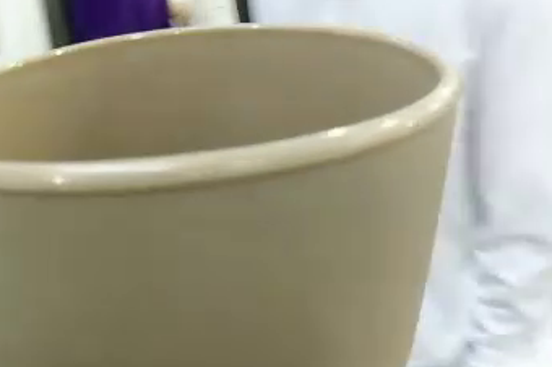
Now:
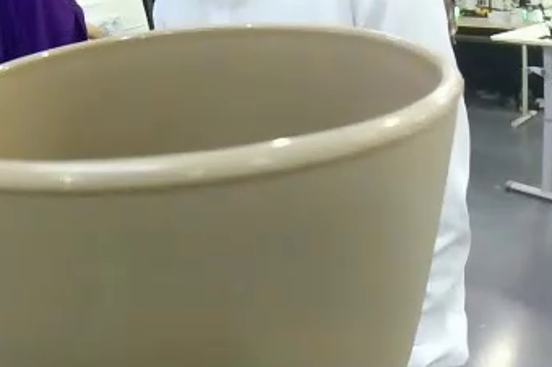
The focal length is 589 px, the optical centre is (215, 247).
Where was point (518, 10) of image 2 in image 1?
out of view
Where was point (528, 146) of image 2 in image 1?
out of view
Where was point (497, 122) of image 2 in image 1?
out of view
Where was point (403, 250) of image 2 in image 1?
on the gripper
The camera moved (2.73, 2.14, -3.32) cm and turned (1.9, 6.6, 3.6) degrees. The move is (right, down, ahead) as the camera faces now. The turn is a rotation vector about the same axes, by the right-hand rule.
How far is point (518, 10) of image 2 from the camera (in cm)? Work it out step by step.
In image 1: out of view, so can't triangulate
Estimated depth ~ 409.9 cm
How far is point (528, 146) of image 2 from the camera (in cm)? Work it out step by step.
In image 1: out of view, so can't triangulate
Estimated depth ~ 366.3 cm
